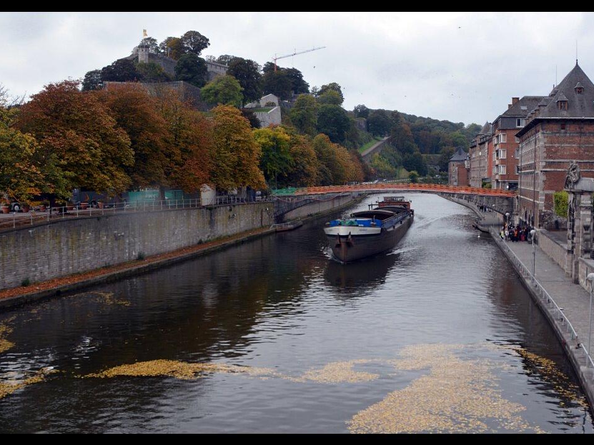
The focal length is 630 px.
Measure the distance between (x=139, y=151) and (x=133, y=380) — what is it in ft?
116

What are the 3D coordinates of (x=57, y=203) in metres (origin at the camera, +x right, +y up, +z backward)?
(-20.47, 1.66, -53.56)

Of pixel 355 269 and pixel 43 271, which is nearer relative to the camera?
pixel 43 271

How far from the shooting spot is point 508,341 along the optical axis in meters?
29.6

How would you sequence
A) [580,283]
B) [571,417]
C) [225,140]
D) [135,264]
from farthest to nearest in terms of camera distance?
[225,140] → [135,264] → [580,283] → [571,417]

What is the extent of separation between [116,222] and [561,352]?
34.6 m

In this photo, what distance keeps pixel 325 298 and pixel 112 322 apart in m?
13.8

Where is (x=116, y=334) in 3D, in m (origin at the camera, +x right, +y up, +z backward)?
(-9.01, -5.58, -31.24)

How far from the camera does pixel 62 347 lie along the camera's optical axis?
28982mm

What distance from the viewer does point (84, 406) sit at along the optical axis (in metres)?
21.9

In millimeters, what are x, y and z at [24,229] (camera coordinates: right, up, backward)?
(-17277, -474, -39609)

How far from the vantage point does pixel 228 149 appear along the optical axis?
7546cm

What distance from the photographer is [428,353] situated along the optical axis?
27.5m

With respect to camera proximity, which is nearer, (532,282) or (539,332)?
(539,332)

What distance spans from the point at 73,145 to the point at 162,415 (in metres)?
29.4

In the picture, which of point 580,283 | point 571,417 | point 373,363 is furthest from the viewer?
point 580,283

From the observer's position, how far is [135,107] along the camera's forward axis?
2155 inches

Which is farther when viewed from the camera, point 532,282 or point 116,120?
point 116,120

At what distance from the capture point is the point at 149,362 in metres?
26.5

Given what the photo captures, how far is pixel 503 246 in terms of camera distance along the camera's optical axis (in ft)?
200

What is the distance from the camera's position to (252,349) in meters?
28.7

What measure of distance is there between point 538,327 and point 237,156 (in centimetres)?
4999

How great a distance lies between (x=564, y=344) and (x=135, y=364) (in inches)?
723
